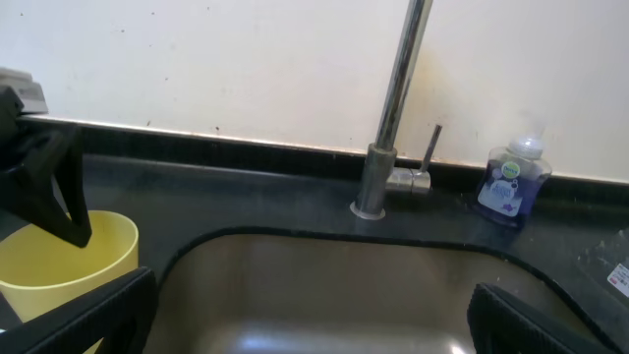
The side of the gripper that the soap bottle at column 511, row 182 is on is the right.
To be level with the soap bottle at column 511, row 182, the gripper must still advance 12 inches.
